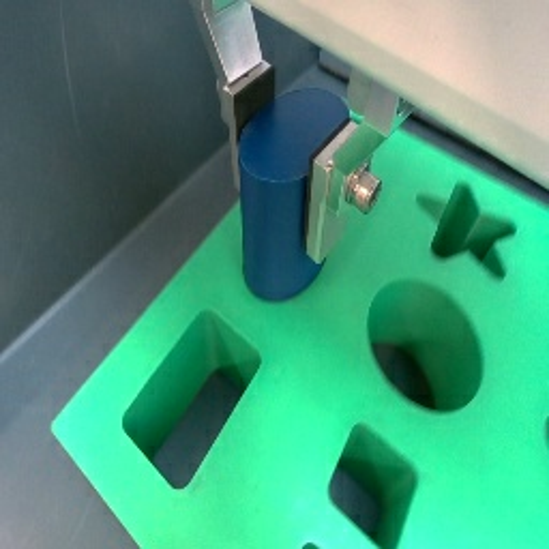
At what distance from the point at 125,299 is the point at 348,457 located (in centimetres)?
15.1

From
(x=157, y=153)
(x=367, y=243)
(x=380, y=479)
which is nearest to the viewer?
(x=380, y=479)

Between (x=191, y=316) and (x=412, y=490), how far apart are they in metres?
0.105

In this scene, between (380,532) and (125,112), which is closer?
(380,532)

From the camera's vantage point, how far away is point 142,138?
8.82 inches

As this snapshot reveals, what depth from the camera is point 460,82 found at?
6.5 centimetres

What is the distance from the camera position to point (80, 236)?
20.8 cm

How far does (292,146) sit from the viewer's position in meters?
0.121

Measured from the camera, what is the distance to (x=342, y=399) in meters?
0.139

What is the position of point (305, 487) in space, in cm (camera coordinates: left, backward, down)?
(-1.4, -12.2, 5.9)

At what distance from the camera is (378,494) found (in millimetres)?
158

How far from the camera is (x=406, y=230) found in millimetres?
185

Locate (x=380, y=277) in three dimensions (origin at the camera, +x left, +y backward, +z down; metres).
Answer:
(-0.057, -0.169, 0.001)

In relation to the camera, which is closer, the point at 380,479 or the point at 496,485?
the point at 496,485

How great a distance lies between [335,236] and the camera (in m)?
0.130

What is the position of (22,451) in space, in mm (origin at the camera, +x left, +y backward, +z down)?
(126, -169, 68)

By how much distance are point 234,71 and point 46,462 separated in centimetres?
16.8

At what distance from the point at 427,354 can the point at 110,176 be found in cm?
21.1

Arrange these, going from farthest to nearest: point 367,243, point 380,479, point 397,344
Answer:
1. point 397,344
2. point 367,243
3. point 380,479

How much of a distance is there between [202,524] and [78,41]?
19.0 cm

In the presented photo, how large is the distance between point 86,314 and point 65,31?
120 millimetres

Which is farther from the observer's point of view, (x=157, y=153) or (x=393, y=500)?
(x=157, y=153)

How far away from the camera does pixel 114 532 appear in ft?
0.508
